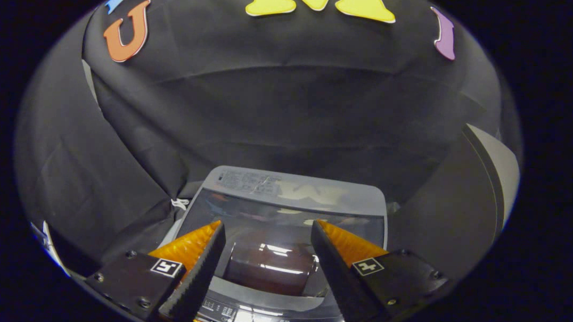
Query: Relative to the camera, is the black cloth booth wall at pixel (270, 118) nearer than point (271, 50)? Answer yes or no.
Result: no
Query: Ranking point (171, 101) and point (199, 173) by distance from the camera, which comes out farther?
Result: point (199, 173)
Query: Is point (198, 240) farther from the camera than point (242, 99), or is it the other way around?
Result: point (242, 99)
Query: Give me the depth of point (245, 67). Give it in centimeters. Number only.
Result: 24.0
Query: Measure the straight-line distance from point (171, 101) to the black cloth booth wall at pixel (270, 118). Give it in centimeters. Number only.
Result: 23.8
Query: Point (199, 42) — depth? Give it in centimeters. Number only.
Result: 19.2
